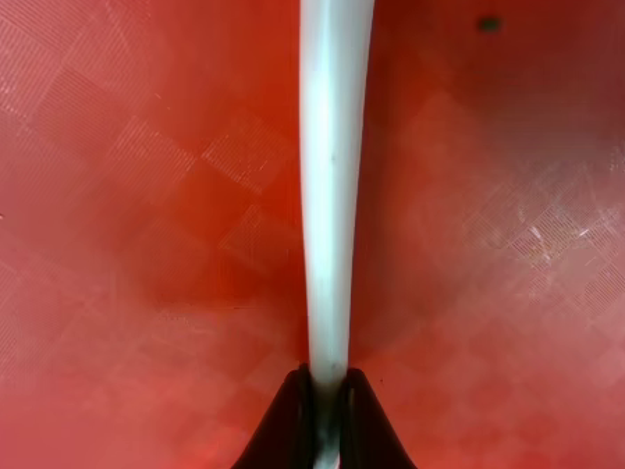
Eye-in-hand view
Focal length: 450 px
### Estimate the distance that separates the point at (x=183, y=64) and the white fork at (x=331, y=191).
32 mm

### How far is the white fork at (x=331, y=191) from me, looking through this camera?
81 mm

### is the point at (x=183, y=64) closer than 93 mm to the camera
Yes

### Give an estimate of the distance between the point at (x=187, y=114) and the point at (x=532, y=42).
63 mm

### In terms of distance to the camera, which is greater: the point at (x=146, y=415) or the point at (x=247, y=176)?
The point at (x=146, y=415)

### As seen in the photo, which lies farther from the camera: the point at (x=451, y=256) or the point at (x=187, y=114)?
The point at (x=451, y=256)

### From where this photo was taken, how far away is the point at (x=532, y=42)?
80 mm

